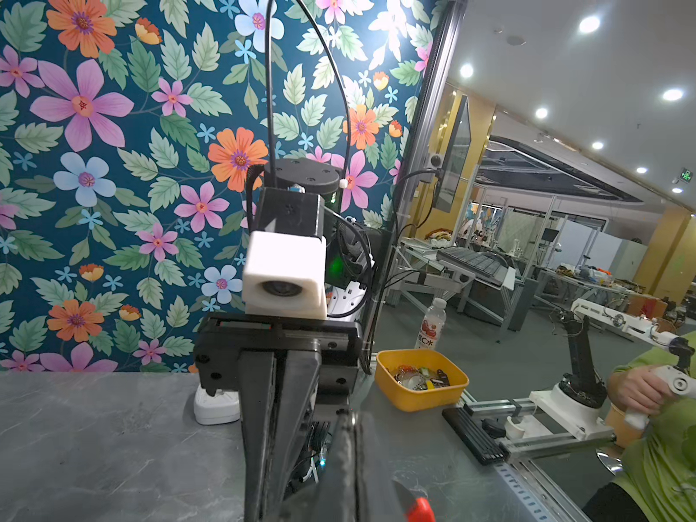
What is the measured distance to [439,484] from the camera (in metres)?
0.528

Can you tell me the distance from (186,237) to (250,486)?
1.976ft

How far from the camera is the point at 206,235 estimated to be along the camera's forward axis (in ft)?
2.124

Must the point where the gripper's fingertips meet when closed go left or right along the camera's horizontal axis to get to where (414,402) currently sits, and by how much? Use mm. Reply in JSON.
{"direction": "right", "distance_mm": 153}

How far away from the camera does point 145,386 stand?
58.3cm

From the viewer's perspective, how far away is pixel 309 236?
0.450ft

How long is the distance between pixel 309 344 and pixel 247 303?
4.3 cm

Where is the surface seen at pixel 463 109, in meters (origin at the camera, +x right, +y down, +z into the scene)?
(0.224, -0.275, 0.562)

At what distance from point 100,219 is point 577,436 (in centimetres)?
118.3

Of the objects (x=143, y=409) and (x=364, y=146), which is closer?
(x=143, y=409)

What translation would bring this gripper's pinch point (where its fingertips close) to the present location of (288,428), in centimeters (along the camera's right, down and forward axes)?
(-3.3, 2.8, 5.6)

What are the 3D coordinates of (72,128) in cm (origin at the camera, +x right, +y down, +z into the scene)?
(-48.0, -21.8, 52.9)

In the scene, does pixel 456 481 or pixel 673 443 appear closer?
pixel 456 481

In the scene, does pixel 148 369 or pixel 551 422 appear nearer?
pixel 148 369

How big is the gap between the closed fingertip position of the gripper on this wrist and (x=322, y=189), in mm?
165

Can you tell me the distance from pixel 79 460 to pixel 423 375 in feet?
2.316

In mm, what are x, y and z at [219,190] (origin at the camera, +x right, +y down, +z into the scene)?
(-271, -138, 628)

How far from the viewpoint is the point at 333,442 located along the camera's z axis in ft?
0.258

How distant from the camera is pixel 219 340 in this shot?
6.83 inches

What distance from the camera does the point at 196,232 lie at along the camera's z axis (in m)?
0.640

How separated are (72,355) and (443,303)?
915 mm

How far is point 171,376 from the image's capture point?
0.622 m

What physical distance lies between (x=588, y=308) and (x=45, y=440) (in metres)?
1.037

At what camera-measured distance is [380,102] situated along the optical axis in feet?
2.224

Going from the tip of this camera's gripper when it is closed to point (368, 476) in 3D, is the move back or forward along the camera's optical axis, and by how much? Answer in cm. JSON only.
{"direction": "back", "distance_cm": 2.7}

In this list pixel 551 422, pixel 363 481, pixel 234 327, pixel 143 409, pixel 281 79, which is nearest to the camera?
pixel 363 481

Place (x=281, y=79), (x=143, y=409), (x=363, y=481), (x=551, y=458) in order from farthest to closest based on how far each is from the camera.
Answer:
1. (x=551, y=458)
2. (x=281, y=79)
3. (x=143, y=409)
4. (x=363, y=481)
